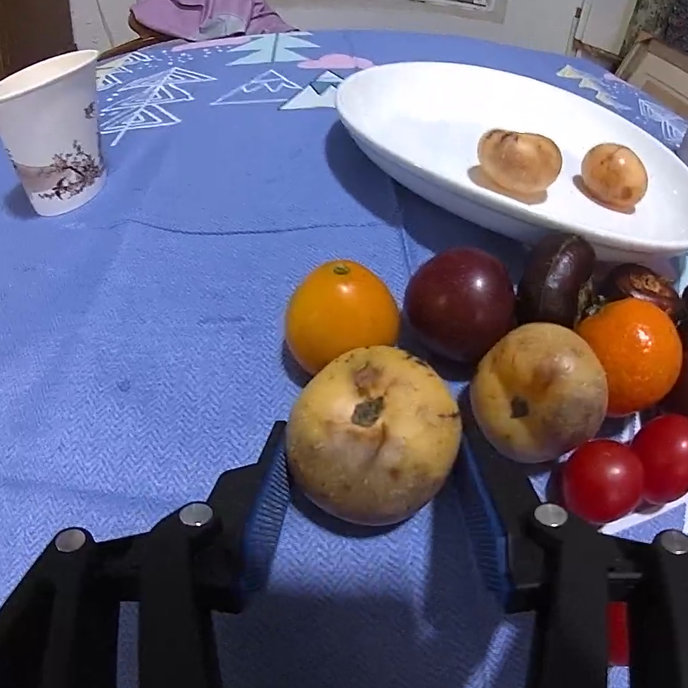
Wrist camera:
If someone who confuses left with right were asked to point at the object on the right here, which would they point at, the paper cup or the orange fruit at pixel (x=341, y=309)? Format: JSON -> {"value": "the paper cup"}
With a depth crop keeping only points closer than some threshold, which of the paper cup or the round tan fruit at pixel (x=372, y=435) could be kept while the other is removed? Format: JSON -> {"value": "the round tan fruit"}
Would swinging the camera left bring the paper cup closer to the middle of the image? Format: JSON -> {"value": "yes"}
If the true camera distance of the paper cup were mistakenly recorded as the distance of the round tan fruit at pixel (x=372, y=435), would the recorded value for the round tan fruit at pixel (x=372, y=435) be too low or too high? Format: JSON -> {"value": "too high"}
